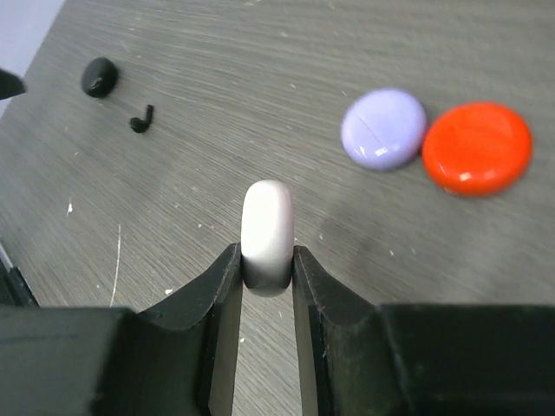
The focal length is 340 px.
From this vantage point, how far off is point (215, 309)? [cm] 8.2 centimetres
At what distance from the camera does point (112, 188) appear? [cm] 34.4 centimetres
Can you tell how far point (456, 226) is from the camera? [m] 0.180 metres
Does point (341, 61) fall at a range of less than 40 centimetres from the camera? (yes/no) Yes
